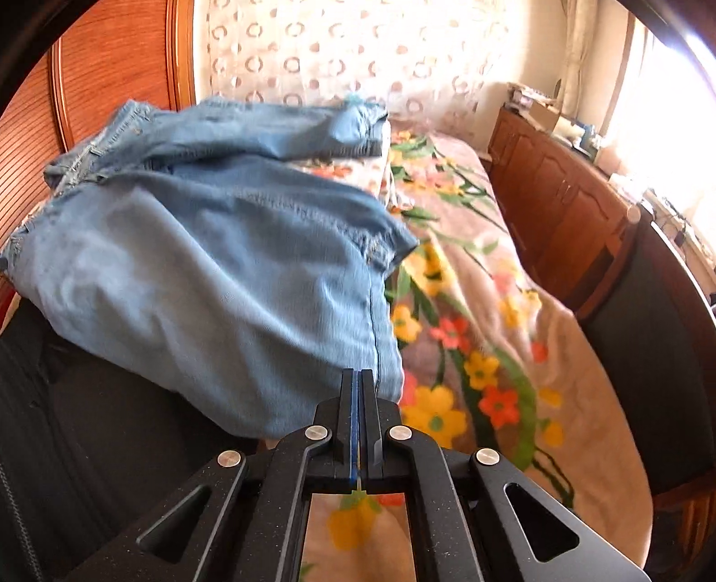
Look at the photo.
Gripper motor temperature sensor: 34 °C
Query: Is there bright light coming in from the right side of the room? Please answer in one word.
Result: Yes
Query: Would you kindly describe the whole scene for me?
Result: A blue denim garment is spread over a bed with a colourful flowered cover, and some black fabric lies at the lower left. A black gripper reaches in from the bottom of the view. Wooden furniture stands on both sides, a patterned curtain hangs at the back, and bright light comes in from the right.
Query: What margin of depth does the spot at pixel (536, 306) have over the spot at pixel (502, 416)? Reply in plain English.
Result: Estimated 6.4 inches.
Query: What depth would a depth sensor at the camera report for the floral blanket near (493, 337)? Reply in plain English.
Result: Approximately 19.4 inches.
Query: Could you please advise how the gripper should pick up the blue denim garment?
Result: Pinch an edge and lift gently.
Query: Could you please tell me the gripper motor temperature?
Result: The gripper motor temperature is 34 °C.
